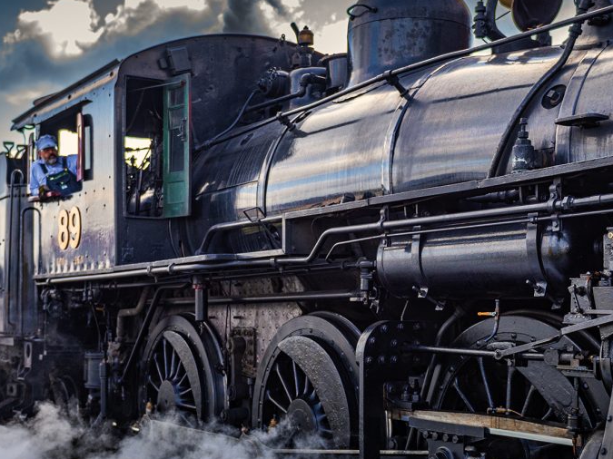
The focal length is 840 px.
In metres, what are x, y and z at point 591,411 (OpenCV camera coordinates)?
(1.06, 0.68, 3.08)

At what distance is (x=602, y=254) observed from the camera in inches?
122

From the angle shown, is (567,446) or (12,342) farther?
(12,342)

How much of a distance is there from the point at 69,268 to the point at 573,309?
4539mm

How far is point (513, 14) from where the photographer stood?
4.16m

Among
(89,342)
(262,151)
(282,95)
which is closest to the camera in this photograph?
(262,151)

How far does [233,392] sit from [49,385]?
114 inches

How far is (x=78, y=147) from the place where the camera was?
6.37m

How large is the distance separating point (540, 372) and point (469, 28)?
2616mm

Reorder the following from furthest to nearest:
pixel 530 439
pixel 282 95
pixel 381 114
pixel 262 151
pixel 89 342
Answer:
pixel 89 342 → pixel 282 95 → pixel 262 151 → pixel 381 114 → pixel 530 439

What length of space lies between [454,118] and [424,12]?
4.69 ft

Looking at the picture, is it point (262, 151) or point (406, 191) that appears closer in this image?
point (406, 191)

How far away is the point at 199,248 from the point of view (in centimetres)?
552

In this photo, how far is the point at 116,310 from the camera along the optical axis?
6.79 meters

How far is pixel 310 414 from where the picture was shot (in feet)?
14.5

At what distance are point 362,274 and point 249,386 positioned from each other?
158 cm

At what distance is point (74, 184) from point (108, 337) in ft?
4.05

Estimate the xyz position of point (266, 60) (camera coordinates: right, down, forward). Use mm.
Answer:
(-307, -1305, 6568)

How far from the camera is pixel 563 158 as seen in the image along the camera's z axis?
10.5 feet

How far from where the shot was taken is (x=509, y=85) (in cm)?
361

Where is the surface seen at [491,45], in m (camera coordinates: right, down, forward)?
(0.79, -0.79, 3.61)

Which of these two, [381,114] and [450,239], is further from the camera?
[381,114]

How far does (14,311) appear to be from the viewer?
7.49m
